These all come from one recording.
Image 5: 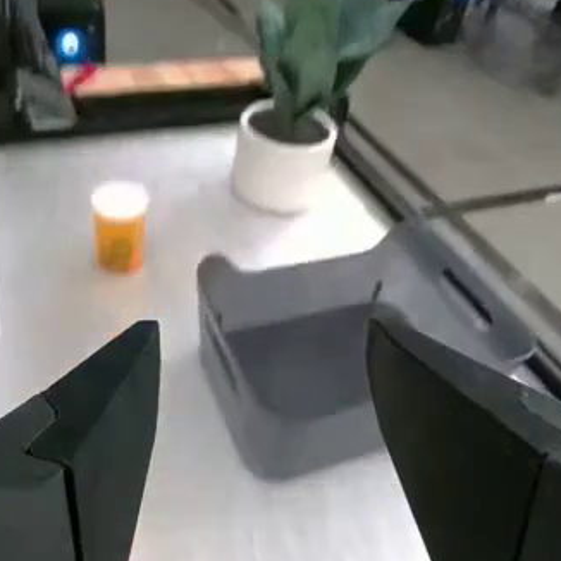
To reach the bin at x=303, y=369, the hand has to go right.
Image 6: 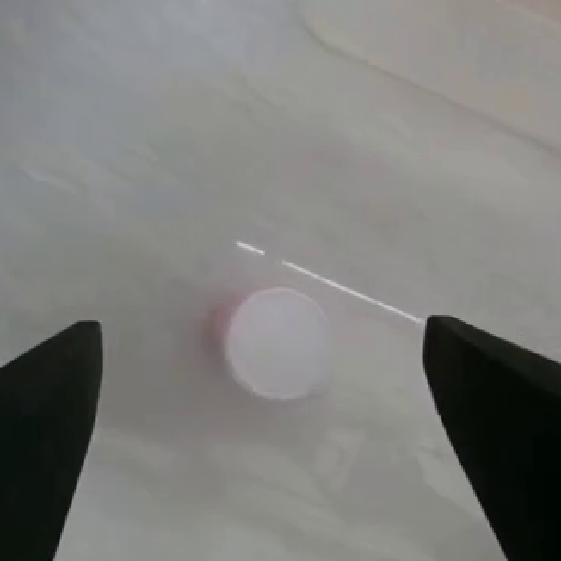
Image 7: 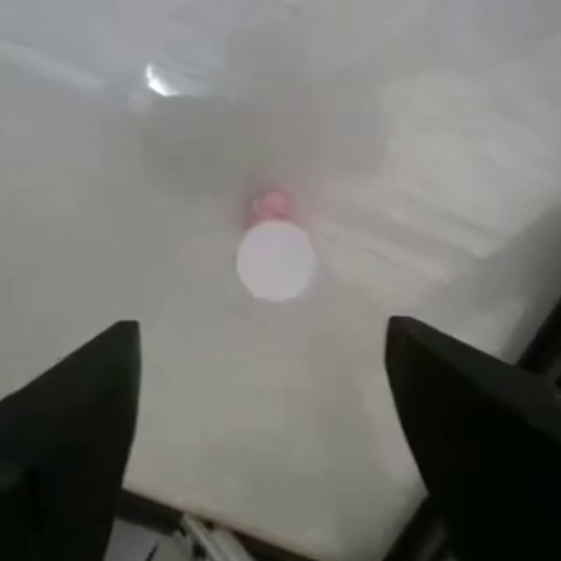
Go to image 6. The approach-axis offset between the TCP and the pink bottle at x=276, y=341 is 2.4 centimetres.
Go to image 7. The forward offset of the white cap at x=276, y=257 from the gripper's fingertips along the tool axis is 8.1 centimetres.
